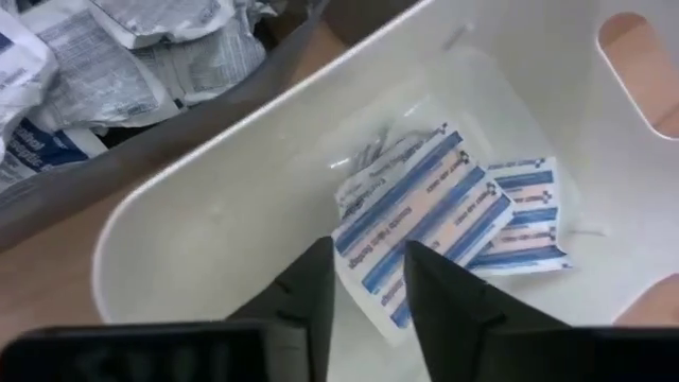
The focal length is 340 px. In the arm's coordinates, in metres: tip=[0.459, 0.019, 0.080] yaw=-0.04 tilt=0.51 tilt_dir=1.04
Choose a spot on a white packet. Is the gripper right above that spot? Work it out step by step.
White packet: pixel (142, 22)
Spot straight below the gripper: (348, 248)
Gap right in the picture ≈ -0.082 m
Gap up in the picture ≈ 0.088 m
Picture right, in the arm's axes = (cos(yaw), sin(yaw)) = (cos(-0.04), sin(-0.04)) = (0.999, -0.040)
Picture up, in the arm's axes = (-sin(yaw), cos(yaw)) = (0.040, 0.999)
Move = gap right · picture right + gap up · picture up = -0.082 · (0.999, -0.040) + 0.088 · (0.040, 0.999) = (-0.078, 0.091) m
Target = tip + move = (0.459, 0.019) + (-0.078, 0.091) = (0.381, 0.110) m
Distance to move = √((-0.078)² + 0.091²) = 0.120 m
Lined up (within 0.02 m)? 0.120 ≥ 0.02, so no
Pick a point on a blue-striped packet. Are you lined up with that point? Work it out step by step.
Blue-striped packet: pixel (522, 253)
Spot straight below the gripper: (348, 248)
Gap right in the picture ≈ 0.087 m
Gap up in the picture ≈ -0.004 m
Picture right, in the arm's axes = (cos(yaw), sin(yaw)) = (cos(-0.04), sin(-0.04)) = (0.999, -0.040)
Picture up, in the arm's axes = (-sin(yaw), cos(yaw)) = (0.040, 0.999)
Move = gap right · picture right + gap up · picture up = 0.087 · (0.999, -0.040) + (-0.004) · (0.040, 0.999) = (0.087, -0.007) m
Target = tip + move = (0.459, 0.019) + (0.087, -0.007) = (0.546, 0.012) m
Distance to move = √(0.087² + (-0.007)²) = 0.087 m
Lined up (within 0.02 m)? 0.087 ≥ 0.02, so no
